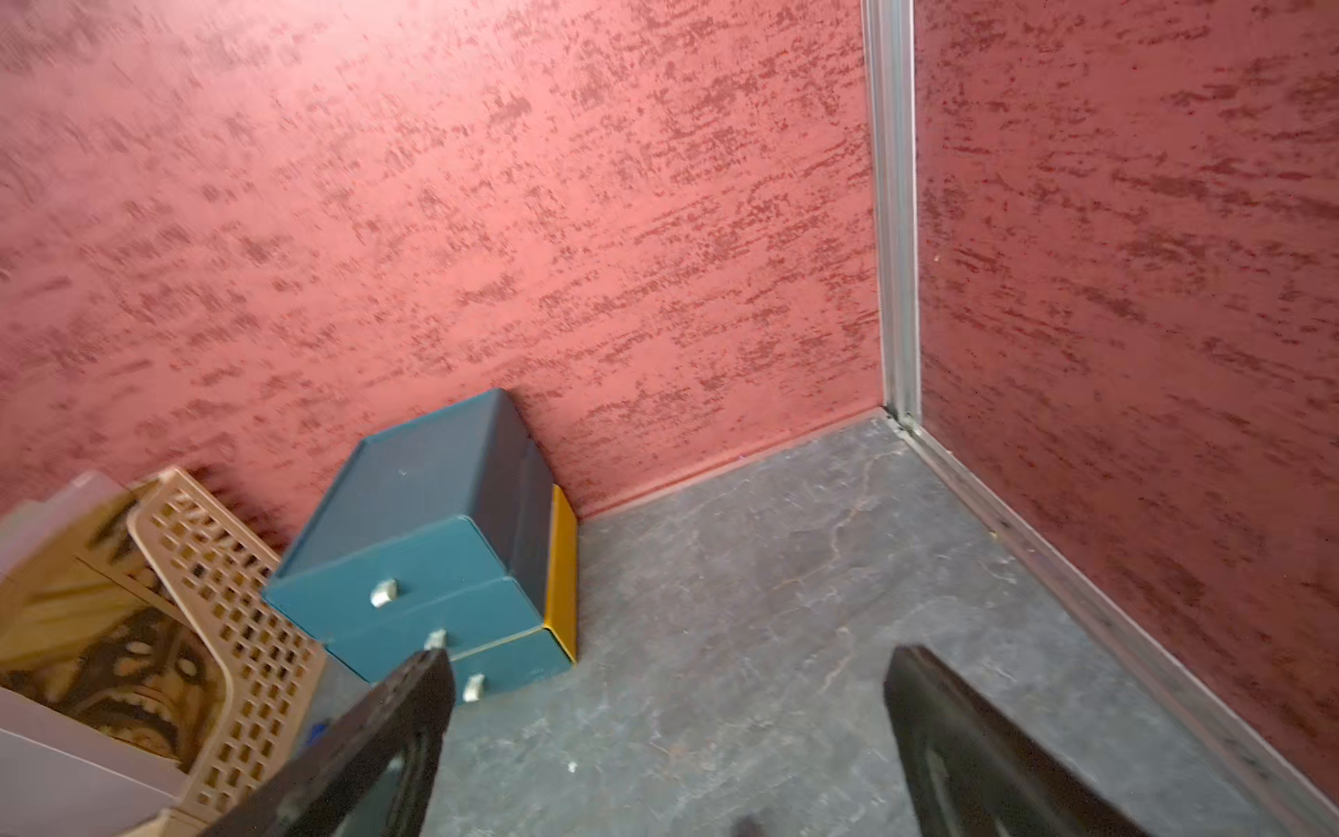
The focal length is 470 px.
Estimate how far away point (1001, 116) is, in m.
0.39
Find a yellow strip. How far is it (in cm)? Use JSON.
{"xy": [560, 600], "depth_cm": 50.6}
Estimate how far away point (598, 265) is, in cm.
53.0
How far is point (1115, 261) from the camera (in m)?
0.33
